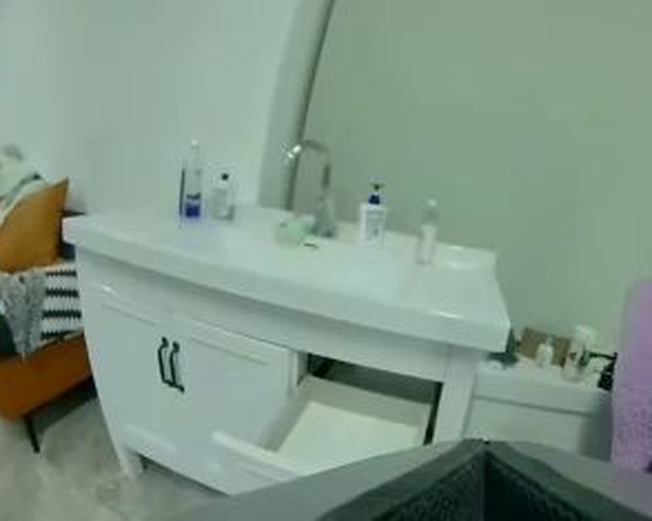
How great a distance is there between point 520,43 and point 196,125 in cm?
111.6

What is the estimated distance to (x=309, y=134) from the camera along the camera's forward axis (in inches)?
48.22

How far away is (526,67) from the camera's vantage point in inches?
34.55

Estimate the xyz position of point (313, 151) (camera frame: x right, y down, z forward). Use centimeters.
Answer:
(-5.5, -38.0, 121.9)

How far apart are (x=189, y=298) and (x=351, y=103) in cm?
82.2

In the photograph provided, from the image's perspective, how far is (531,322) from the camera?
101.1cm

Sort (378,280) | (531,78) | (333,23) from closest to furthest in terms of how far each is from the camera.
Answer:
(378,280) → (531,78) → (333,23)

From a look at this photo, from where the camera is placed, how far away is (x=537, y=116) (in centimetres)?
89.0

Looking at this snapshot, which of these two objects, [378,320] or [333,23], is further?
[333,23]

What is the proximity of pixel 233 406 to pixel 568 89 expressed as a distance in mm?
1301

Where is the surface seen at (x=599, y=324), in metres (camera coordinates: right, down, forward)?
(0.952, 0.235, 0.904)

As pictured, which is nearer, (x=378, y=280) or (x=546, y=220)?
(x=378, y=280)

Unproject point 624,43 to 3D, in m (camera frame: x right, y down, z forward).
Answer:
(0.901, -0.790, 0.712)

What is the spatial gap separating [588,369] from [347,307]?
2.994 ft

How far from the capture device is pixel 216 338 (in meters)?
0.70

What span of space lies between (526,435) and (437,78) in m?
1.27

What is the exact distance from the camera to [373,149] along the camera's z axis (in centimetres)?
113.7

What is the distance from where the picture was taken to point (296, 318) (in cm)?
60.9

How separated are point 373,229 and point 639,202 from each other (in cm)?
91.4

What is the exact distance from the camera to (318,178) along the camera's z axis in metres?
1.23

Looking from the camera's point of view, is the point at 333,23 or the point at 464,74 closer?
the point at 464,74

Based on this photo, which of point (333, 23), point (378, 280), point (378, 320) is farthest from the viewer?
point (333, 23)

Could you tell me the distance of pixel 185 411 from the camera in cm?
79.5
